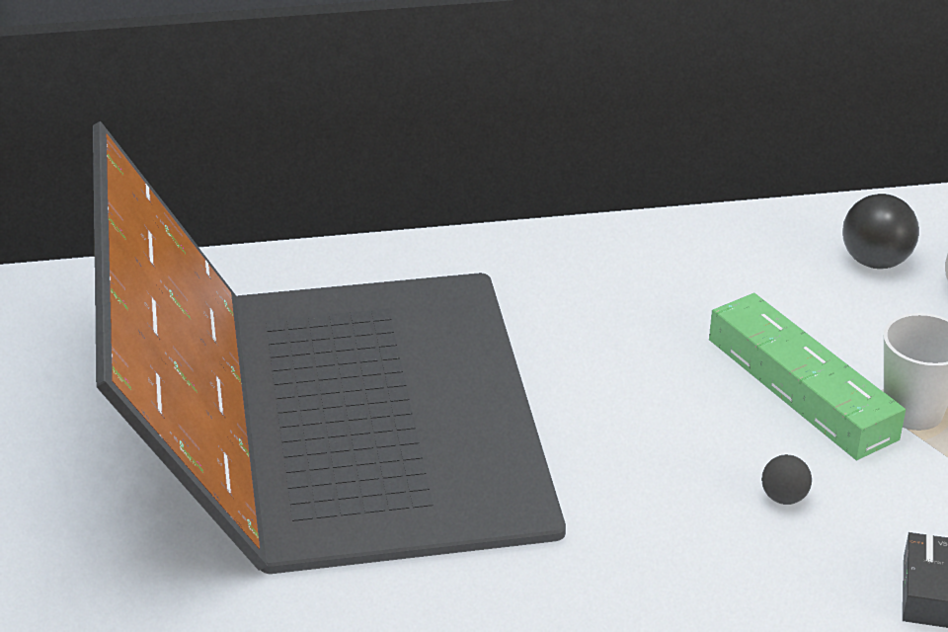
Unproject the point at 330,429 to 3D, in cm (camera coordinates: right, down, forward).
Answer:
(-11.9, 9.4, 154.1)

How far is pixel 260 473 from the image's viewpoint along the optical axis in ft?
4.913

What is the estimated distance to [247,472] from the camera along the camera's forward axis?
147.6 cm

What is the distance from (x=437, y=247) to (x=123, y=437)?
0.381m

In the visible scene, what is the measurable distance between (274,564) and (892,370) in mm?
532

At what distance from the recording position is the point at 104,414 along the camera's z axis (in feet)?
5.165

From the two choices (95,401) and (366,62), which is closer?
(95,401)

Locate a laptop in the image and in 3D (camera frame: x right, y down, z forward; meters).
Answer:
[315, 397], at (-0.134, 0.069, 1.574)

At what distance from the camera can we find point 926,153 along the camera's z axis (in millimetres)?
2112

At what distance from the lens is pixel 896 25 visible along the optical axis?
6.573 ft

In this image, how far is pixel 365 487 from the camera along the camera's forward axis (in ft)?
4.868

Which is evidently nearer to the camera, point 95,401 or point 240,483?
point 240,483

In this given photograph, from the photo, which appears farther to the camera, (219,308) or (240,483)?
(219,308)

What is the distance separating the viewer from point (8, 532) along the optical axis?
1.458 m

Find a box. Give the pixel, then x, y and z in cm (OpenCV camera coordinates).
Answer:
(807,376), at (28.0, 5.1, 156.5)

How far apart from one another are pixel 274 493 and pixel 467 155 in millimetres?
638

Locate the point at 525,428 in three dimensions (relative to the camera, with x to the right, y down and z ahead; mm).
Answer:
(43, 93, 1545)

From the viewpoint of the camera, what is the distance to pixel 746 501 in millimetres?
1493

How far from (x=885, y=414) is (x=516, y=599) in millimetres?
355
